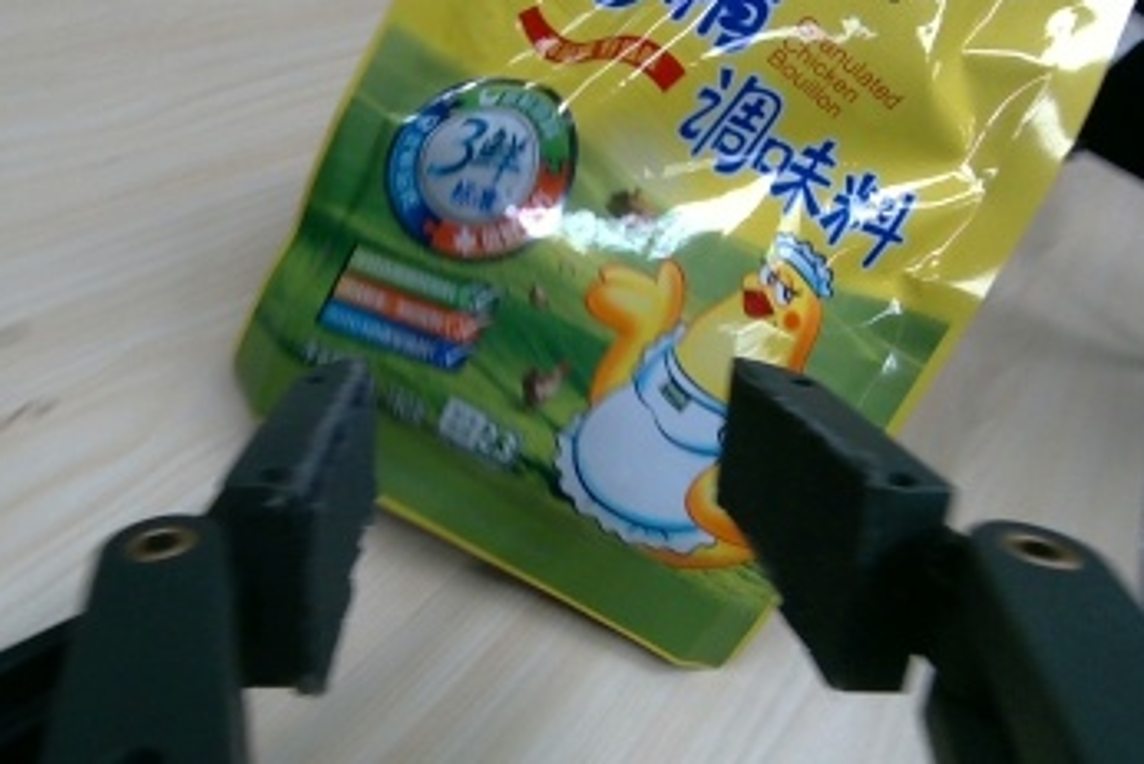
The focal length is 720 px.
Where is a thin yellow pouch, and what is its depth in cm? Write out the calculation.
Position in the image: (679, 170)
Endpoints: (380, 37), (950, 344)
Apparent span = sqrt((950 - 380)^2 + (344 - 37)^2) = 647 px
Physical span: about 15.2 cm
Depth = focal length * physical span / apparent span = 720 * 15.2 / 647 = 16.9 cm
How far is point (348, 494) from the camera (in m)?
0.09
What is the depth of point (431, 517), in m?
0.17
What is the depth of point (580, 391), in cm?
16.5
